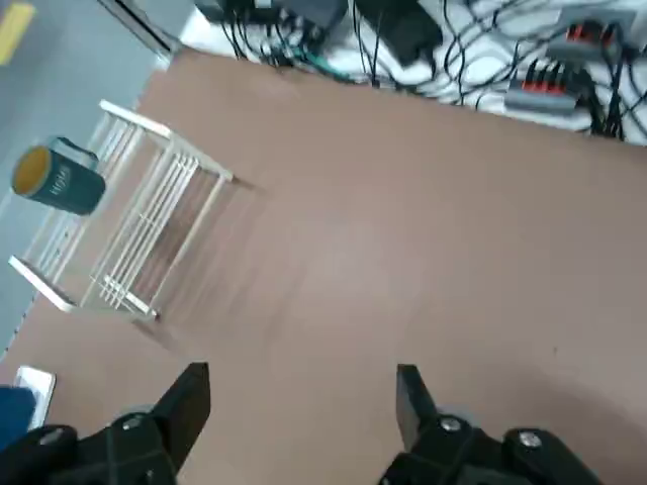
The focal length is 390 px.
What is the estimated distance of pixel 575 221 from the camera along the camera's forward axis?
20.77 inches

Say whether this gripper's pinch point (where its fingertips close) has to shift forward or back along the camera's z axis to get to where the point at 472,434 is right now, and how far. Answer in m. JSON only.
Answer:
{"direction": "back", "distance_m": 0.060}

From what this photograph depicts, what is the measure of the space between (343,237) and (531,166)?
299mm

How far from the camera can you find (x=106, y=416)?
0.713 meters

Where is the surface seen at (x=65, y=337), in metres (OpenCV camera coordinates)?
(-0.536, 0.185, 0.801)

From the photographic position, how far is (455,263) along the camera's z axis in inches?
22.41

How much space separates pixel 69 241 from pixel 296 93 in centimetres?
48.2

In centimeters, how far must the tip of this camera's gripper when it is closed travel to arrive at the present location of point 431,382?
43.4

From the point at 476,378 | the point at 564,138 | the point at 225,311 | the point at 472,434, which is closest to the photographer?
the point at 472,434

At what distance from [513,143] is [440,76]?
178 millimetres

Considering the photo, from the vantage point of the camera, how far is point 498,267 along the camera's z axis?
547 millimetres

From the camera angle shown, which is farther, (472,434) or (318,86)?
(318,86)

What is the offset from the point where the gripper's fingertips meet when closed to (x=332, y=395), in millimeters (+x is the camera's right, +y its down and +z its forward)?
(18, 168, 425)

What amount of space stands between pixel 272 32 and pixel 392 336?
2.091 feet

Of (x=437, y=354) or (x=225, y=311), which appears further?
(x=225, y=311)

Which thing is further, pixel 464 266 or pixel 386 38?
pixel 386 38

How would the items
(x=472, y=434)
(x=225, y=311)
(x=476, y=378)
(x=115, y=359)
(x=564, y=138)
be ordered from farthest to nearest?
(x=115, y=359) > (x=225, y=311) > (x=564, y=138) > (x=476, y=378) > (x=472, y=434)

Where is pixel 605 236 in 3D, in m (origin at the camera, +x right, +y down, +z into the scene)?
(0.367, -0.015, 0.510)

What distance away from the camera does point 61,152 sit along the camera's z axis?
1.965ft

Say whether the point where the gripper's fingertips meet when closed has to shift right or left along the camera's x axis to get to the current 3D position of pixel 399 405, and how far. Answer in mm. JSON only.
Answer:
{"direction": "right", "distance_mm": 34}

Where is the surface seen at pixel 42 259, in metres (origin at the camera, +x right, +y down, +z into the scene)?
(-0.473, 0.019, 0.651)

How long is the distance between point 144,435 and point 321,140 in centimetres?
65.7

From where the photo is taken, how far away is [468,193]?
1.933 ft

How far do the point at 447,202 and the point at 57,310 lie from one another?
81.9cm

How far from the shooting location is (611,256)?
50.3 cm

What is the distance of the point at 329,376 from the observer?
1.935 feet

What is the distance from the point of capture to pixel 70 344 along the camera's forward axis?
0.791m
